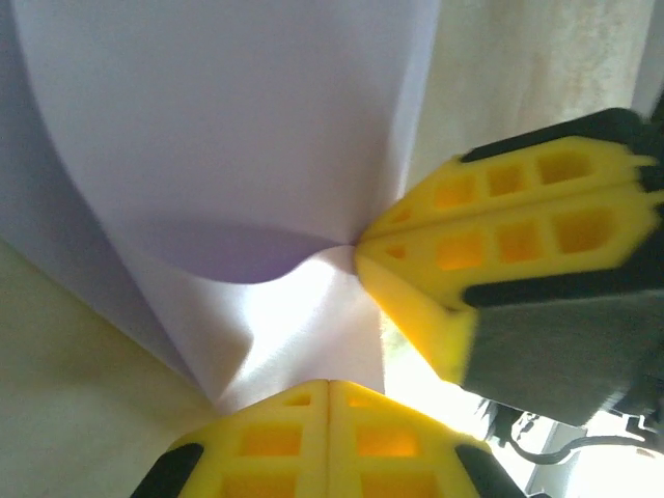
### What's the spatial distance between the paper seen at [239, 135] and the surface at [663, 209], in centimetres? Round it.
About 8 centimetres.

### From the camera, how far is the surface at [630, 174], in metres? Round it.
About 0.08 metres.

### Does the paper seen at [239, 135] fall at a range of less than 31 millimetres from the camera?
No.

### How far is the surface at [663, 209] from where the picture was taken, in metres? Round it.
About 0.07 metres.

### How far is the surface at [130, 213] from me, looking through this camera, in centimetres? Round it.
About 6 centimetres.

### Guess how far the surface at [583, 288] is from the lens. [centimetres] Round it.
About 7 centimetres.

